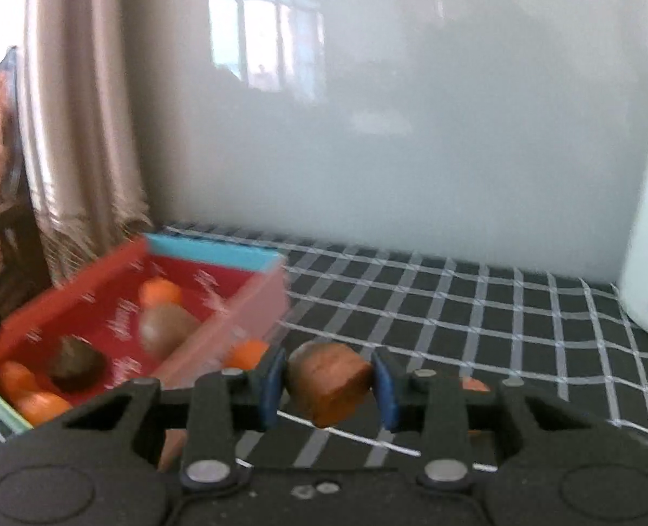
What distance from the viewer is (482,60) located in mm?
371

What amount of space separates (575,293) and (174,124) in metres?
0.612

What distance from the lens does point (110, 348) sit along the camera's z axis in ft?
1.040

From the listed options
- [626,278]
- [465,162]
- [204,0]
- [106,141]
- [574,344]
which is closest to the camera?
[574,344]

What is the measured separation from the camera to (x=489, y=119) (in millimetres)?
394

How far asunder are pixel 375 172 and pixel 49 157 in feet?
1.682

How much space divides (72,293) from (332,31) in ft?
1.333

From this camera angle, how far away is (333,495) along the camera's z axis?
5.2 centimetres

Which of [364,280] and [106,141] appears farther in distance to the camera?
[106,141]

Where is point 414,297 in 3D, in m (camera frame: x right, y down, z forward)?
(0.088, 0.033, 0.386)

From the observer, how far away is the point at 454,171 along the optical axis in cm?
43.5

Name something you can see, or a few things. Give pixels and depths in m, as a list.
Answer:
- checked table [528,325]: 0.327 m

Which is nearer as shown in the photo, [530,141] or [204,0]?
[530,141]

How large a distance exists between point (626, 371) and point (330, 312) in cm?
27.1

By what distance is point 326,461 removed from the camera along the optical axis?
223 millimetres

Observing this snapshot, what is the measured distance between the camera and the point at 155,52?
1.825 ft

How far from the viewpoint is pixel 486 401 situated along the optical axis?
82mm

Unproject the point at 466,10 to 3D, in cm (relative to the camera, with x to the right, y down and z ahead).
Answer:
(15.4, -27.3, 35.4)
